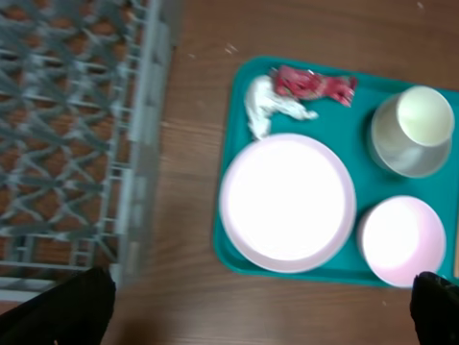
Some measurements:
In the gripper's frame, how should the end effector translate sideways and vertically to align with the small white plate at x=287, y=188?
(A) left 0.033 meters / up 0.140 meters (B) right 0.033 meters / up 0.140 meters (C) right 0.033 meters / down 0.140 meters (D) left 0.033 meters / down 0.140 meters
(C) right 0.033 meters / down 0.140 meters

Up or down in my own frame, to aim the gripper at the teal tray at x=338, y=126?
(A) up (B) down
(B) down

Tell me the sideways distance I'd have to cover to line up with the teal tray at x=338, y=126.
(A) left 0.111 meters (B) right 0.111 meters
(B) right 0.111 meters

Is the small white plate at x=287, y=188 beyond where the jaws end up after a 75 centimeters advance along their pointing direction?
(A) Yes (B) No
(B) No

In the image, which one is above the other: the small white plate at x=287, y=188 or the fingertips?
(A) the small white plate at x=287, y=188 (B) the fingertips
(A) the small white plate at x=287, y=188

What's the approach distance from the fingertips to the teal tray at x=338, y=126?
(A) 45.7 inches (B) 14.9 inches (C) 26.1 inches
(B) 14.9 inches

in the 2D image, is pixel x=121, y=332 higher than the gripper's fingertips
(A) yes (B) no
(B) no

